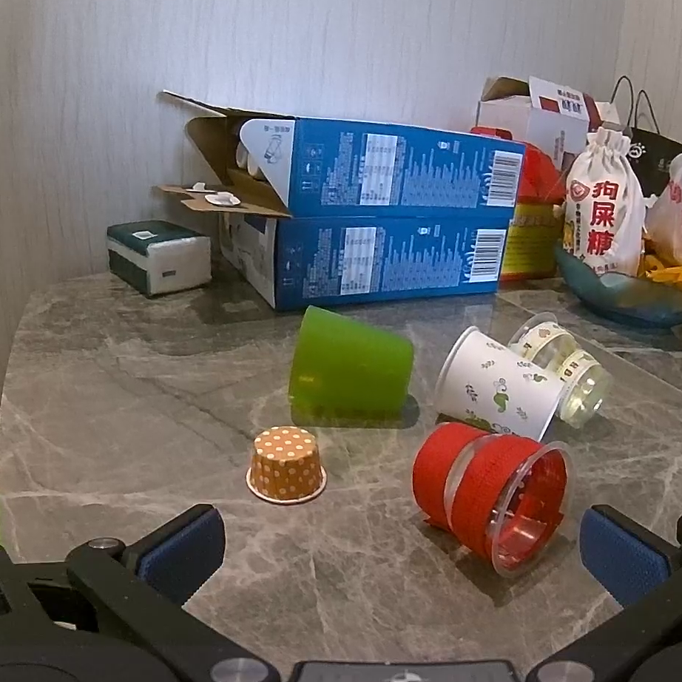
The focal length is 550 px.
If the green cup at pixel (349, 367) is handed over to where the white paper cup at pixel (489, 387) sits, which way does it travel in the image, right or left?
Answer: right
To stop the green cup at pixel (349, 367) from being pushed sideways into the white paper cup at pixel (489, 387), which side of the green cup at pixel (349, 367) should a stopper go on, left or right, as the camera sees it?
Answer: right
